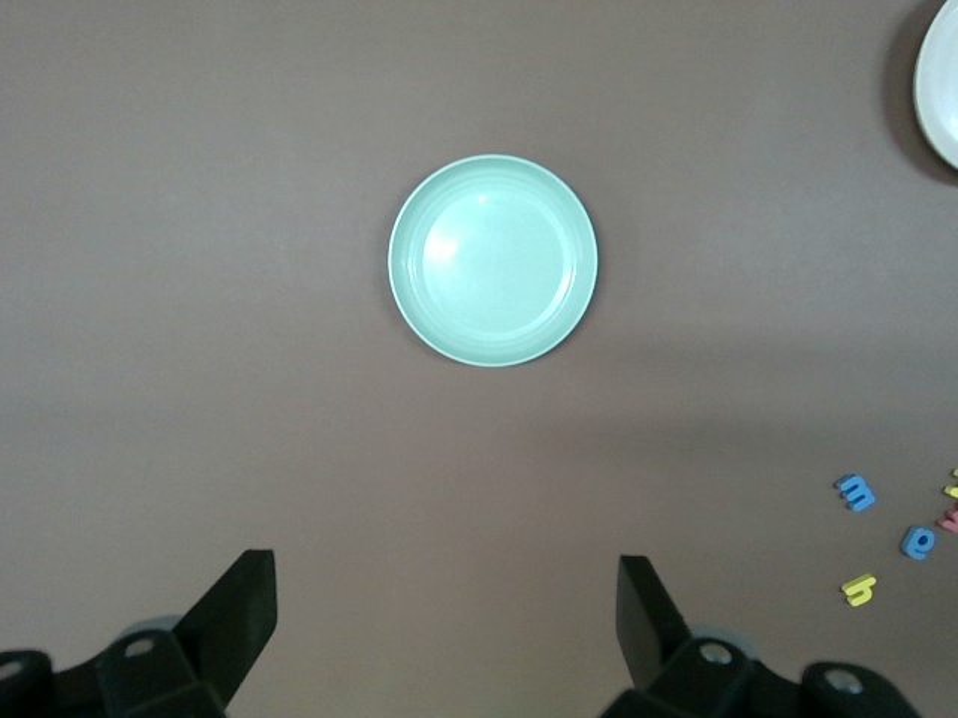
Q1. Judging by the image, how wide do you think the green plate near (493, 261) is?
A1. The real width of the green plate near (493, 261) is roughly 200 mm.

